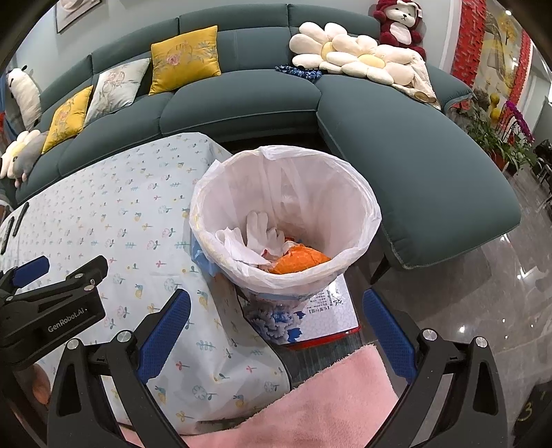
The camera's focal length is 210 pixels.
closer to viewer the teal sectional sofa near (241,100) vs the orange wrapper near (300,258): orange wrapper
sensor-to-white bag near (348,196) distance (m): 0.33
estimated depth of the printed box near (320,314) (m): 0.44
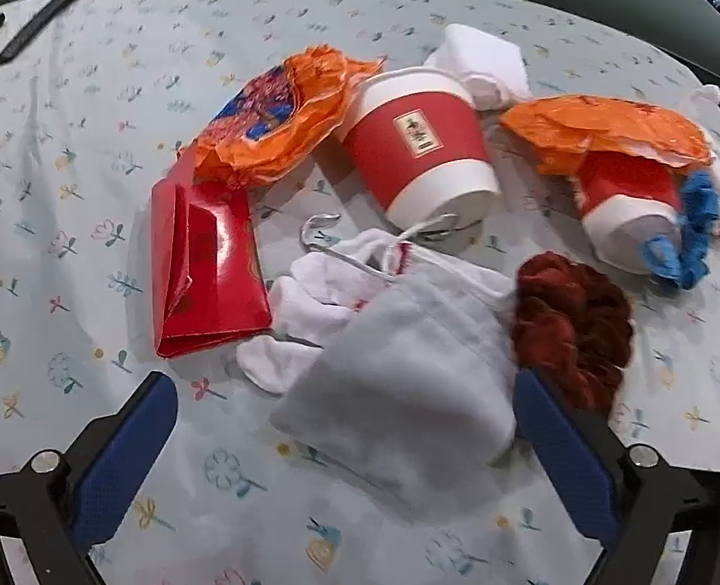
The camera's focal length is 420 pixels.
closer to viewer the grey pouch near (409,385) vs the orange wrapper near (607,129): grey pouch
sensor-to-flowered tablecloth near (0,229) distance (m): 0.20
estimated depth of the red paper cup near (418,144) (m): 0.19
